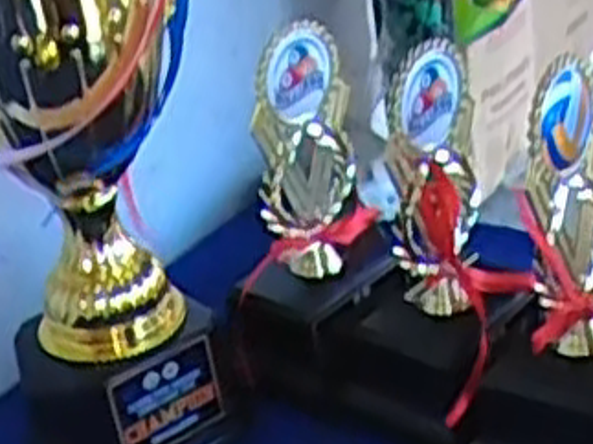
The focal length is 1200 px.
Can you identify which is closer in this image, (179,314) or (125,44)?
(125,44)

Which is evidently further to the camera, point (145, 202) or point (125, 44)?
point (145, 202)

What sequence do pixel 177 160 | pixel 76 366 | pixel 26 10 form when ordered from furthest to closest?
1. pixel 177 160
2. pixel 76 366
3. pixel 26 10

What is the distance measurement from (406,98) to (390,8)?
0.779 feet

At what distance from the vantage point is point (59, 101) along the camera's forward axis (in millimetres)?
531

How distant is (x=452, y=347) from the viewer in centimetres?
61.6

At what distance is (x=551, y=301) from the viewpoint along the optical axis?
565 mm

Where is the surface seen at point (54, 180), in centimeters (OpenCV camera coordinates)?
(-11.5, -2.0, 56.9)

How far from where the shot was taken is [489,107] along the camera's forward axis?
1.73 meters

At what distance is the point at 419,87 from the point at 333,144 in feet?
0.33

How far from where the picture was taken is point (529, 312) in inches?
25.06

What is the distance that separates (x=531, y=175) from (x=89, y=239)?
0.719ft

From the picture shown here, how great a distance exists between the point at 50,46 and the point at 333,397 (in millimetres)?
253

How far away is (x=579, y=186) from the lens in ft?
1.82

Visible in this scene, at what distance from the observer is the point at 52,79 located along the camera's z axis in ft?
1.73

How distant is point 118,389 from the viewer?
600mm

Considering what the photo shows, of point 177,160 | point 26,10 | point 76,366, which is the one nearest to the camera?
point 26,10

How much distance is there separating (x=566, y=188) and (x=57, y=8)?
0.24 m

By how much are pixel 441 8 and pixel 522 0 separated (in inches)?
37.47

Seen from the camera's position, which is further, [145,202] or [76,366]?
[145,202]

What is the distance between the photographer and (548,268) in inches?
21.75

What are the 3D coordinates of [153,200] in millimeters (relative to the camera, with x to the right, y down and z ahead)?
(-105, -15, 878)

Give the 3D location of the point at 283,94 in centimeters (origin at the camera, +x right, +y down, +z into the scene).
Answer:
(-0.7, -6.6, 62.2)
